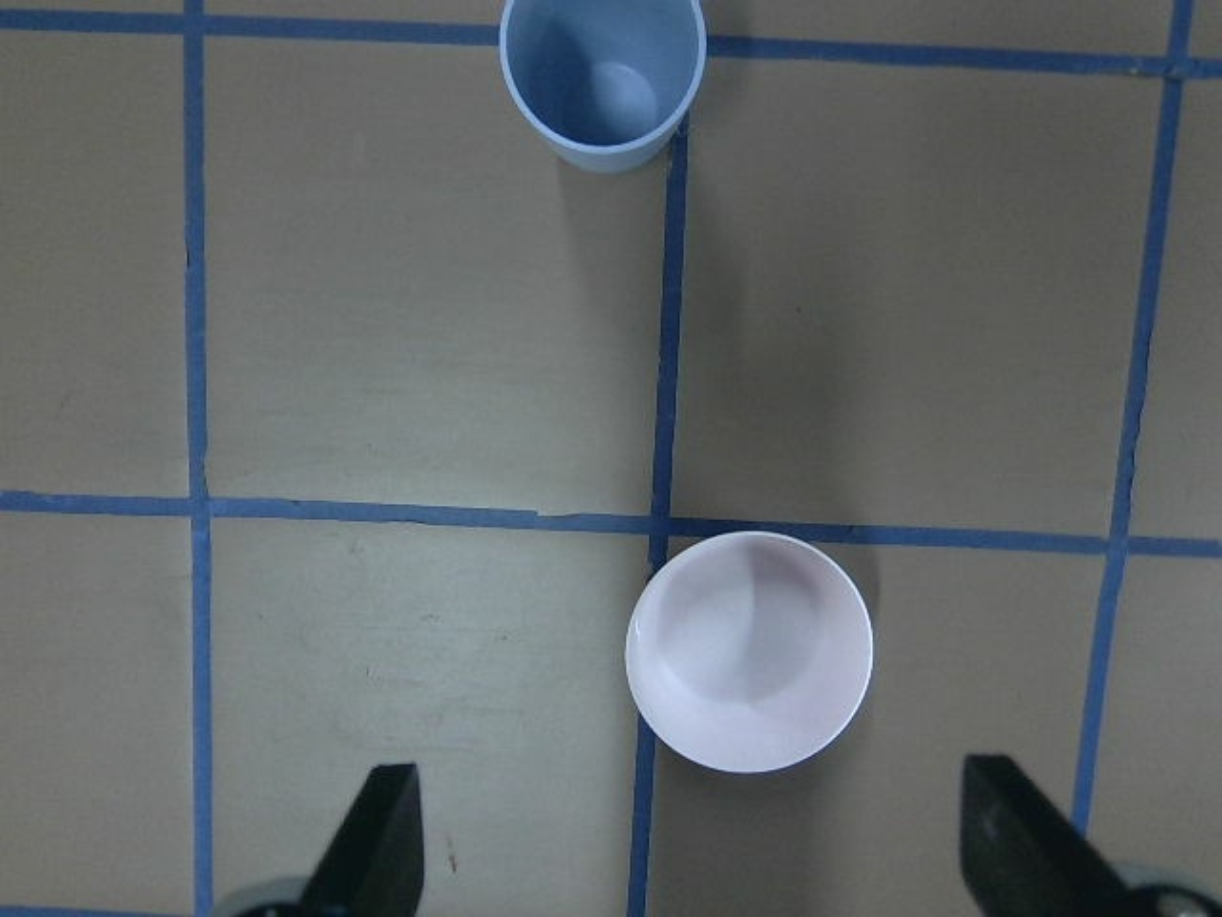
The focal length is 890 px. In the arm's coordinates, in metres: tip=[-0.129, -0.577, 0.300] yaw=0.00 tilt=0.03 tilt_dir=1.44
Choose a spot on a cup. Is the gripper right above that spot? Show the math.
Cup: pixel (604, 75)
Going straight down, the gripper lands at: (642, 524)
Offset right in the picture ≈ -0.016 m
Offset up in the picture ≈ 0.225 m
Picture right, in the arm's axes = (cos(yaw), sin(yaw)) = (cos(0.00), sin(0.00)) = (1.000, 0.000)
Picture up, in the arm's axes = (-sin(yaw), cos(yaw)) = (0.000, 1.000)
Move = offset right × picture right + offset up × picture up = -0.016 × (1.000, 0.000) + 0.225 × (0.000, 1.000) = (-0.016, 0.225) m
Target = tip + move = (-0.129, -0.577) + (-0.016, 0.225) = (-0.145, -0.352) m
Distance to move = √((-0.016)² + 0.225²) = 0.226 m
Lined up (within 0.02 m)? 0.226 ≥ 0.02, so no
